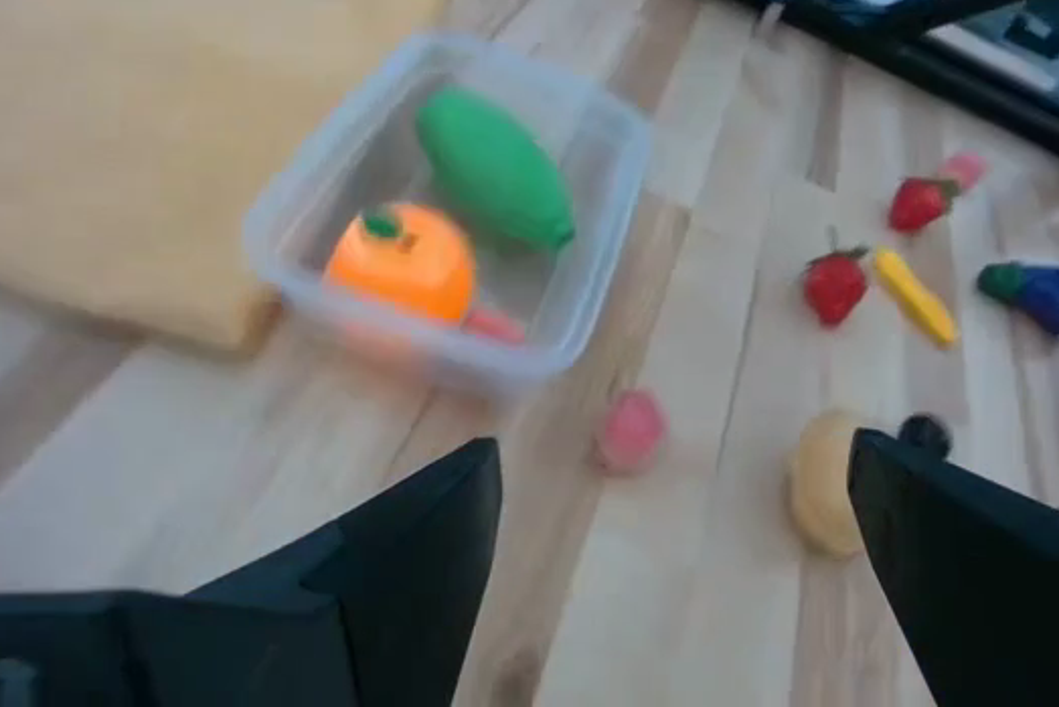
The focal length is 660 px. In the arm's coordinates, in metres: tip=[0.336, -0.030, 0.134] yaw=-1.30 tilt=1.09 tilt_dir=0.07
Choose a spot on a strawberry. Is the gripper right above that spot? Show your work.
Strawberry: at (833, 274)
Going straight down, the gripper lands at: (496, 672)
Error right in the picture ~ 0.148 m
Error up in the picture ~ 0.196 m
Picture right, in the arm's axes = (cos(yaw), sin(yaw)) = (cos(-1.30), sin(-1.30)) = (0.267, -0.964)
Picture up, in the arm's axes = (-sin(yaw), cos(yaw)) = (0.964, 0.267)
Move = error right * picture right + error up * picture up = 0.148 * (0.267, -0.964) + 0.196 * (0.964, 0.267) = (0.228, -0.090) m
Target = tip + move = (0.336, -0.030) + (0.228, -0.090) = (0.564, -0.120) m
Length of the move = sqrt(0.228**2 + (-0.090)**2) = 0.245 m
Lined up (within 0.02 m)? 0.245 >= 0.02, so no
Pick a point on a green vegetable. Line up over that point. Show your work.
Green vegetable: at (499, 179)
Going straight down, the gripper lands at: (496, 672)
Error right in the picture ~ -0.030 m
Error up in the picture ~ 0.186 m
Picture right, in the arm's axes = (cos(yaw), sin(yaw)) = (cos(-1.30), sin(-1.30)) = (0.267, -0.964)
Picture up, in the arm's axes = (-sin(yaw), cos(yaw)) = (0.964, 0.267)
Move = error right * picture right + error up * picture up = -0.030 * (0.267, -0.964) + 0.186 * (0.964, 0.267) = (0.171, 0.079) m
Target = tip + move = (0.336, -0.030) + (0.171, 0.079) = (0.507, 0.049) m
Length of the move = sqrt(0.171**2 + 0.079**2) = 0.188 m
Lined up to begin with (within 0.02 m)? 0.188 >= 0.02, so no
